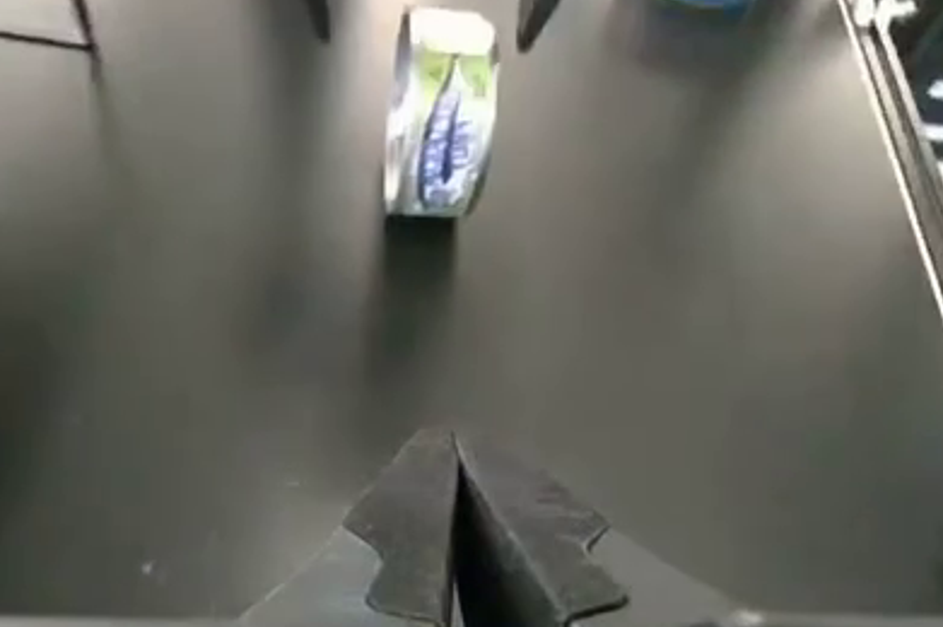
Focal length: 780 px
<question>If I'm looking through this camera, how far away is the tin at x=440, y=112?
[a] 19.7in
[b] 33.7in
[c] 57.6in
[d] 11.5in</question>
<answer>d</answer>
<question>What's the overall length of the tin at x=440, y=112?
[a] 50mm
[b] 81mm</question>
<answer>b</answer>
